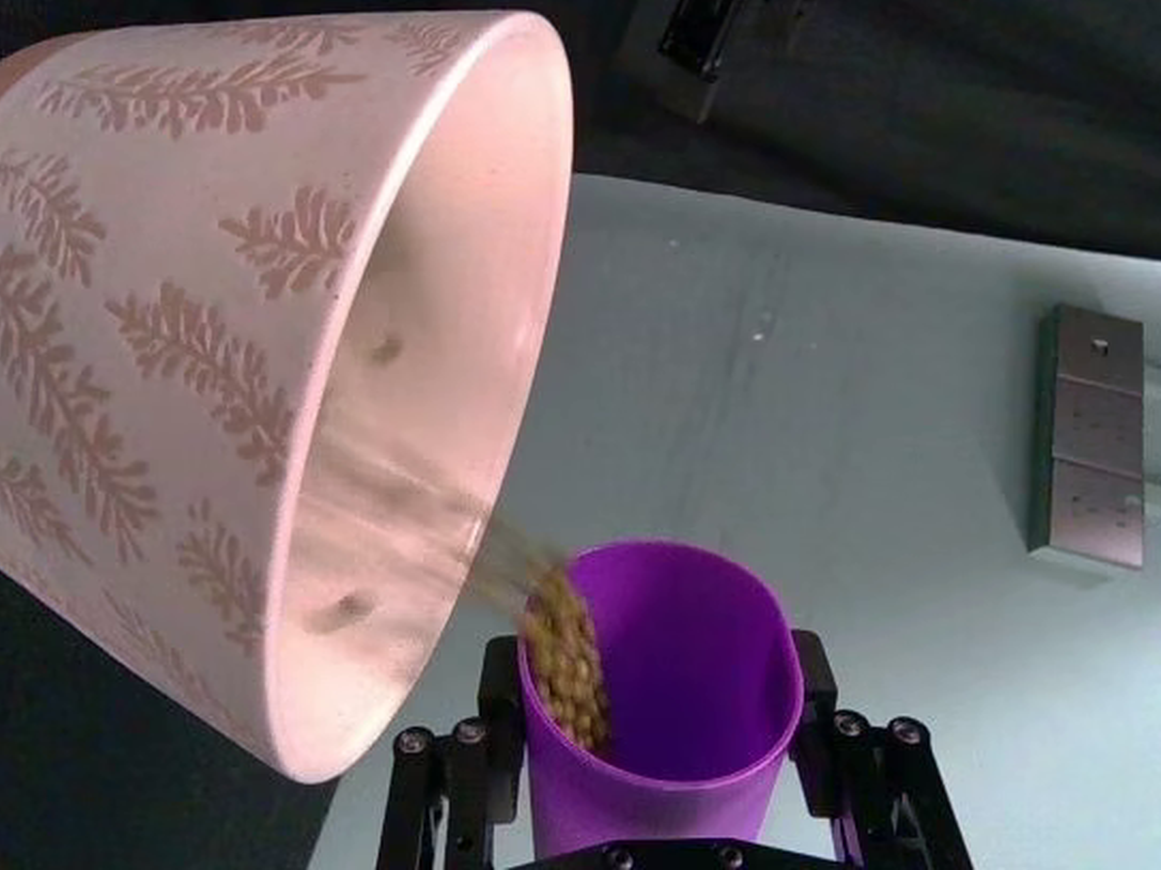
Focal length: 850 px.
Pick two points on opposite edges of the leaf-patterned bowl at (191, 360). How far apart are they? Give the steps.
Physical size ≈ 10.3 cm
Edge pixels: (241, 24), (241, 744)
Size in the image = 744 - 24 = 720 px
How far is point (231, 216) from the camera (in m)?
0.098
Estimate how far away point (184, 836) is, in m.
0.307
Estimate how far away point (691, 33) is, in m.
0.296
